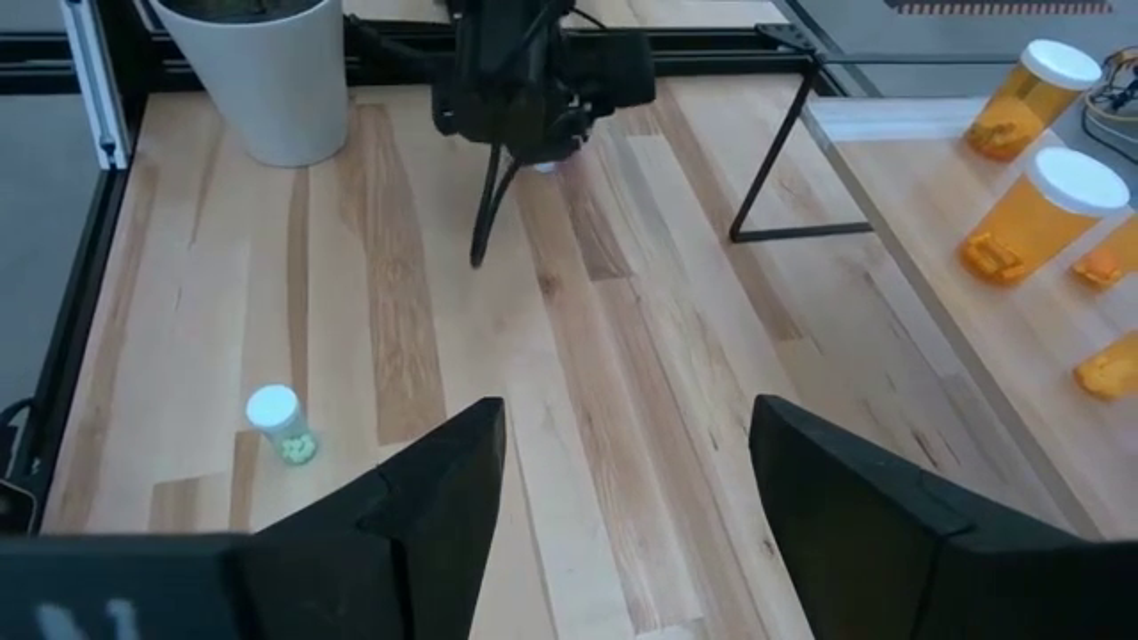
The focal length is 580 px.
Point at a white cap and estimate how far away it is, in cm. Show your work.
Position in the image: (1057, 63)
Edge pixels: (1024, 50), (1097, 79)
Size in pixels = sqrt((1097 - 1024)^2 + (79 - 50)^2) = 79 px
Physical size ≈ 4.6 cm
Distance = focal length * physical size / size in pixels = 580 * 4.6 / 79 = 33.8 cm
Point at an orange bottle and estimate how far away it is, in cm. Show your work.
Position in the image: (1069, 189)
Edge pixels: (1015, 182), (1061, 250)
Size in pixels = sqrt((1061 - 1015)^2 + (250 - 182)^2) = 82 px
Physical size ≈ 4.3 cm
Distance = focal length * physical size / size in pixels = 580 * 4.3 / 82 = 30.4 cm
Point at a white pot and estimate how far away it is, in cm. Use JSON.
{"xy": [267, 64], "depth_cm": 42.1}
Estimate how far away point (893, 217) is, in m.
0.35
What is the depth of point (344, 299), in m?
0.44
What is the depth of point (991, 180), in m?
0.39
